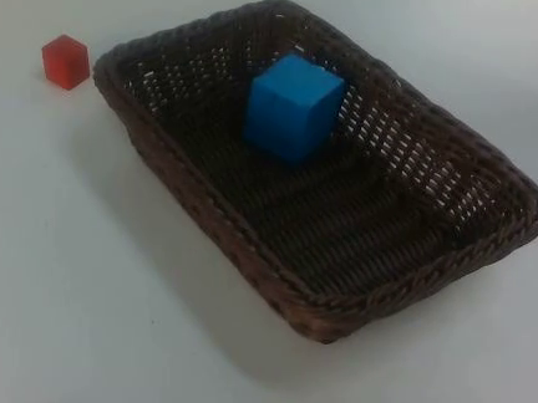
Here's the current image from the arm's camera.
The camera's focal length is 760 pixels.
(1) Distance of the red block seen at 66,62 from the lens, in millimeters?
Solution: 635 millimeters
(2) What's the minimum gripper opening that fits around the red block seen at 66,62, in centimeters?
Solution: 3.8 centimeters
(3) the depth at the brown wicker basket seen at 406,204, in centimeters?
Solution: 54.8 centimeters
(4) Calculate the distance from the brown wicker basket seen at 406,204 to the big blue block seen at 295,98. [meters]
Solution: 0.110 meters
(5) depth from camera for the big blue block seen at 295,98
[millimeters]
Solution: 537 millimeters
